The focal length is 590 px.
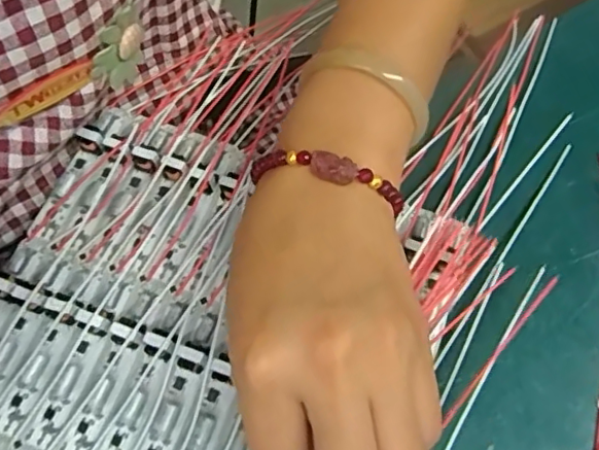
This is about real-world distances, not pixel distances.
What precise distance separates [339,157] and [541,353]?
0.431 ft

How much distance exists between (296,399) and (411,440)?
40 millimetres

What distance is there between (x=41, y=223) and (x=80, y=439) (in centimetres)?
9.8

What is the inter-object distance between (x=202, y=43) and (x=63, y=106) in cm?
10.4

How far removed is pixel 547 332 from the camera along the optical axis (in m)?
0.268

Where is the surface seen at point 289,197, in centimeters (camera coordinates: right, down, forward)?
(-0.3, -1.2, 22.3)

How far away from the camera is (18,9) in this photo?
0.188 m

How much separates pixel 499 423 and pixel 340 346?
4.46 inches

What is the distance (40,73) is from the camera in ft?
0.702

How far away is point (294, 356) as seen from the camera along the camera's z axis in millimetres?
184

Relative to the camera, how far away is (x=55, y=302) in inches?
10.44

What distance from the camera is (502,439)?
254 millimetres

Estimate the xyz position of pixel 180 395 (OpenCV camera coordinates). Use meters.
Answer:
(-0.048, 0.069, 0.262)

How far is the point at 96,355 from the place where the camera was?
10.62 inches

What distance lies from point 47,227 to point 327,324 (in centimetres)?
16.6

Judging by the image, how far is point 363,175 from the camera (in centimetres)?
22.7

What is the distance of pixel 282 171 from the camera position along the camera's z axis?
23.2 centimetres

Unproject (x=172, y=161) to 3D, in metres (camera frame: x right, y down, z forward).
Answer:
(-0.059, -0.032, 0.283)
